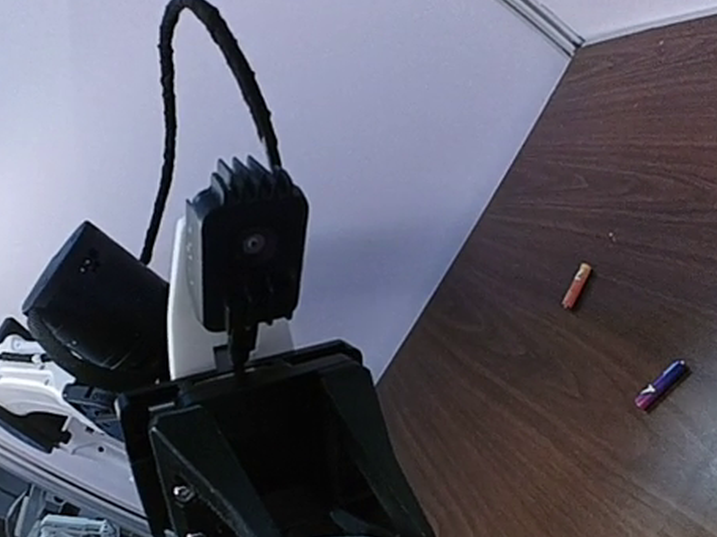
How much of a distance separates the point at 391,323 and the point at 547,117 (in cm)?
37.4

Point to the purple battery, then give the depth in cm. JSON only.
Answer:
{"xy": [661, 385], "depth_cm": 32.0}

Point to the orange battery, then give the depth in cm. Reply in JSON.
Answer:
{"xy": [577, 285], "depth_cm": 45.7}

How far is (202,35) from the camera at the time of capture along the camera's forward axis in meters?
0.661

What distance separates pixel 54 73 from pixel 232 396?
66.4cm

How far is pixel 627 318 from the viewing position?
0.390 m

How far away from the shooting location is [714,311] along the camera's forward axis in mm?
316

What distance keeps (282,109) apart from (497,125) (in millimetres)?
315

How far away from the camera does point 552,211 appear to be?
22.50 inches

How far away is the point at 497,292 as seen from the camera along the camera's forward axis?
0.589 metres

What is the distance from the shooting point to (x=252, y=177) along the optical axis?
0.520 ft

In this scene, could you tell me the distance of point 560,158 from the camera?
613 millimetres

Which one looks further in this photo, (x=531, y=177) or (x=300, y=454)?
(x=531, y=177)

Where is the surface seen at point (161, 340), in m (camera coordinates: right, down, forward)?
(-0.094, 0.034, 0.241)

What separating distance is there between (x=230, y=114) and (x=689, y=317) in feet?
1.941

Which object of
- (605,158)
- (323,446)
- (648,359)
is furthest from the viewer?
(605,158)

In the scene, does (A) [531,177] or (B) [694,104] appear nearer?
(B) [694,104]

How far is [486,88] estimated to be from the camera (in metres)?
0.755

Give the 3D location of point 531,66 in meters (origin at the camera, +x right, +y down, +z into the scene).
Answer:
(0.269, -0.315, 0.764)
